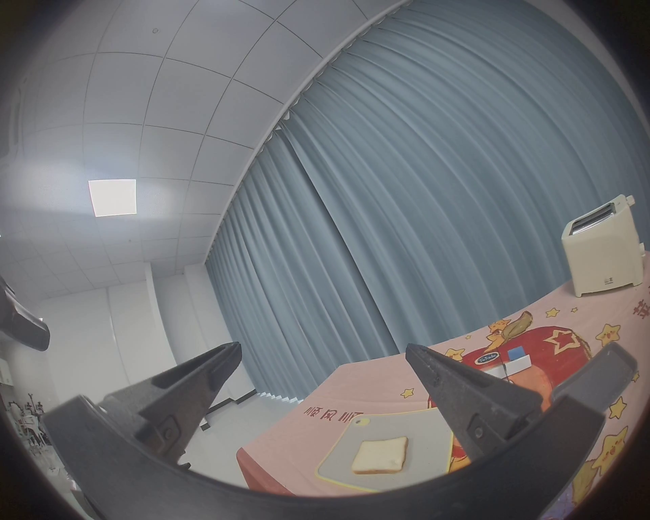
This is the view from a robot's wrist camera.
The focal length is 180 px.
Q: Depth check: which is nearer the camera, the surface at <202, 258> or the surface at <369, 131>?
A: The surface at <369, 131>
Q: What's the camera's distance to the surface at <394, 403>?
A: Roughly 35 cm
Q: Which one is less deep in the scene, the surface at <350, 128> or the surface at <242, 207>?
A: The surface at <350, 128>
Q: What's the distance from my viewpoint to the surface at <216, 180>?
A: Roughly 187 cm
